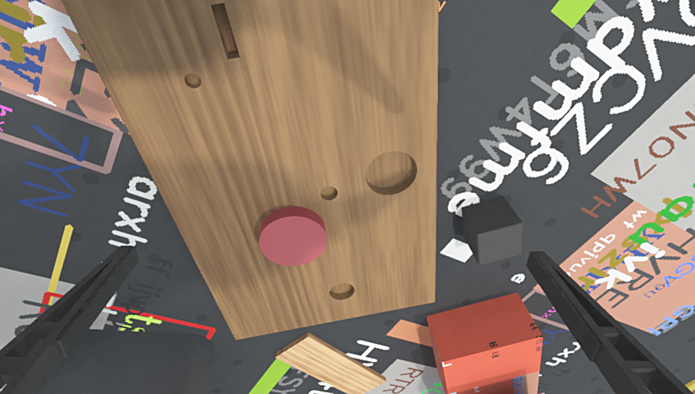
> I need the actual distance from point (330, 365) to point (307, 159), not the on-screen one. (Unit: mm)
165 millimeters
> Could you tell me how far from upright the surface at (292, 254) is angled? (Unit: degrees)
90 deg
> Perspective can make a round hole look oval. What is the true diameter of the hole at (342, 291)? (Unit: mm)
14 millimeters
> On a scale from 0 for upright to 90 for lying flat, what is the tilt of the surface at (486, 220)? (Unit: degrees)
0 deg
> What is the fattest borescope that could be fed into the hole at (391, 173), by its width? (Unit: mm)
23 millimeters
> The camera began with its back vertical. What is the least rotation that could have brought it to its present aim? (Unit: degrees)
52 deg
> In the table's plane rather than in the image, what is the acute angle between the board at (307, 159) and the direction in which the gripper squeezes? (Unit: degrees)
81 deg
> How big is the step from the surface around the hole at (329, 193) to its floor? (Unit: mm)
4 millimeters
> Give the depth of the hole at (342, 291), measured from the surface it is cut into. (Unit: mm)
5 millimeters
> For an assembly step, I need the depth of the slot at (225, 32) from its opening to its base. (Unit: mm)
5 millimeters
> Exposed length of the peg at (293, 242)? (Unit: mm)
7 millimeters
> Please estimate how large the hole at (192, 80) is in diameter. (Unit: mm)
6 millimeters
